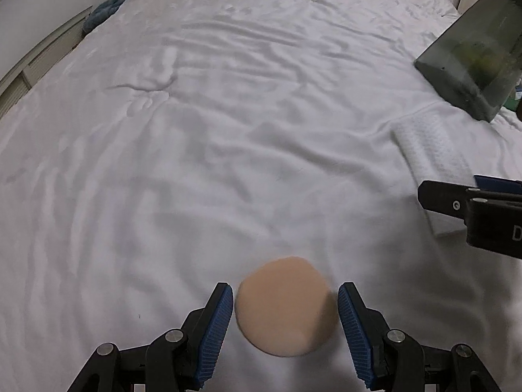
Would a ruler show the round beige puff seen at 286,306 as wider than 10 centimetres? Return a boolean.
false
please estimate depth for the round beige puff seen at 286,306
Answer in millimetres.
The depth is 121 millimetres.
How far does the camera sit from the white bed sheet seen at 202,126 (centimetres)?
Roughly 16.8 centimetres.
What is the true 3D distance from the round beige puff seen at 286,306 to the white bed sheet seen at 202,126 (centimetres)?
Somewhere around 14.2 centimetres.
